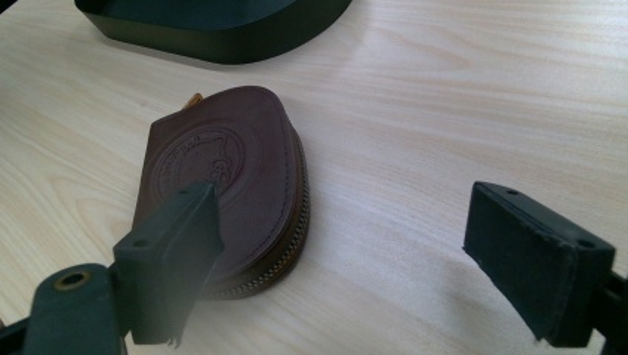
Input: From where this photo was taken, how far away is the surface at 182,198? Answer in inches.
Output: approximately 3.3 inches
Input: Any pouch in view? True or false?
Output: true
